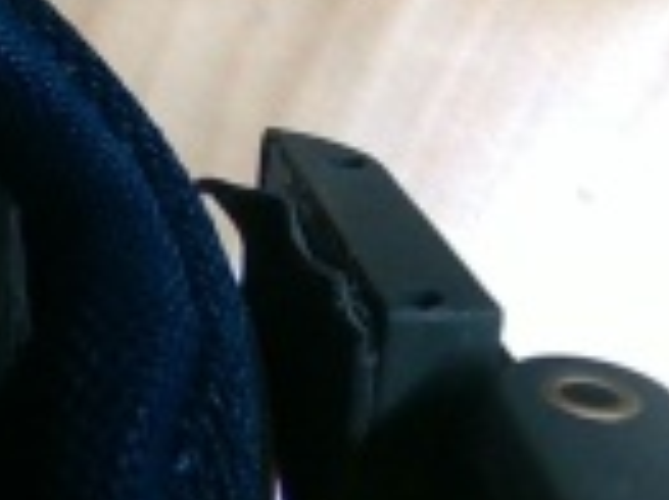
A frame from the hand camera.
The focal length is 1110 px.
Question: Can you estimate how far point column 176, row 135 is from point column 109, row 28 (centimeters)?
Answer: around 2.7 centimeters

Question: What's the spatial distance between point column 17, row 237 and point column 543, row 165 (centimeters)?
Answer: around 16.0 centimeters

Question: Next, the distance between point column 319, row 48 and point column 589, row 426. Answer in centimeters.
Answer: around 16.3 centimeters

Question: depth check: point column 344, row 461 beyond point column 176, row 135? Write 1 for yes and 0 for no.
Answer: 0

